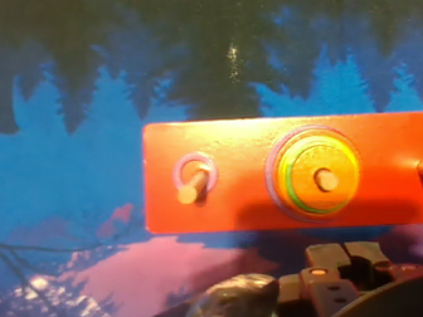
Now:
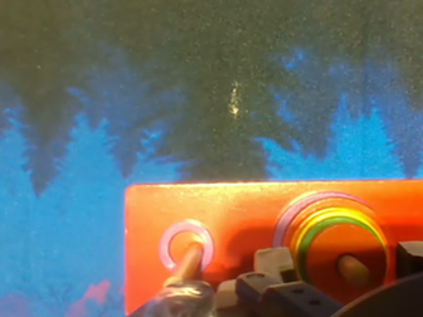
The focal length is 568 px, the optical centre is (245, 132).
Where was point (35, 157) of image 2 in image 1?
[66, 104]
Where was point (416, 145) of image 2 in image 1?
[385, 85]
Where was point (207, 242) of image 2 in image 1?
[211, 168]
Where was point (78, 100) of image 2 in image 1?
[100, 54]
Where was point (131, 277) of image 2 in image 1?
[150, 199]
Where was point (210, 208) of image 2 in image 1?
[214, 141]
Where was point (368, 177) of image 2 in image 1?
[345, 113]
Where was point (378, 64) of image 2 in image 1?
[352, 17]
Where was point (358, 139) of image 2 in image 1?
[336, 81]
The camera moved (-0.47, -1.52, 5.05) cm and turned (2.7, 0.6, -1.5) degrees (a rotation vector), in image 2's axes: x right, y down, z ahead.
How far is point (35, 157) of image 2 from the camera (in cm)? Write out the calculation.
Match in image 1: (66, 104)
Lens distortion: small
Without the rotation = (66, 104) rotated by (-2.7, -0.6, 1.5) degrees = (60, 126)
Shift in y = 126 - 157 = -31 px
Pixels from centre = 126 - 132 = -6 px
Depth = (focal length * move down - pixels from centre * move ahead) / shift = (568 * (-1.52) - (-6) * 5.05) / (-31) = (-863.36 - (-30.3)) / (-31) = -833.06 / (-31) = 26.9 cm
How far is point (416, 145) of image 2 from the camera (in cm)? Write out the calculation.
Match in image 1: (385, 85)
Lens distortion: small
Without the rotation = (385, 85) rotated by (-2.7, -0.6, 1.5) degrees = (379, 116)
Shift in x = 379 - 416 = -37 px
Pixels from centre = 379 - 245 = 134 px
Depth = (focal length * move right - pixels from centre * move ahead) / shift = (568 * (-0.47) - 134 * 5.05) / (-37) = (-266.96 - 676.7) / (-37) = -943.66 / (-37) = 25.5 cm
